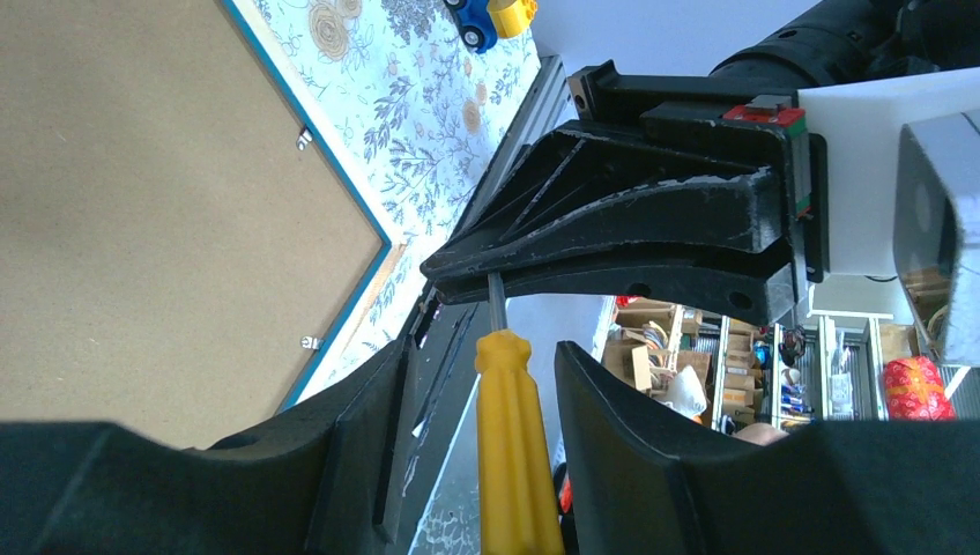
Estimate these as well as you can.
**How big is the gap between the gripper tips and the screwdriver?**
Roughly 5.7 centimeters.

**Which way should the end effector shift to line up with the floral cloth at (420, 98), left or right?**
Left.

**With 90 centimeters more along my pointing direction, would I still be short of the floral cloth at (420, 98)?**
No.

